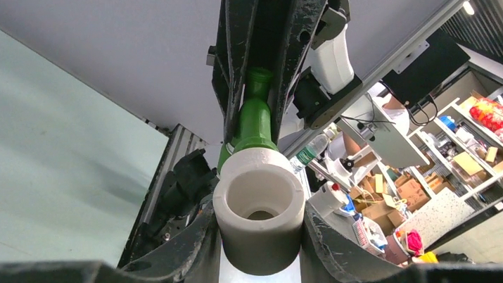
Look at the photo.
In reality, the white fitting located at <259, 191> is 0.03 meters wide.
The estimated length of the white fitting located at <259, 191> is 0.05 meters.
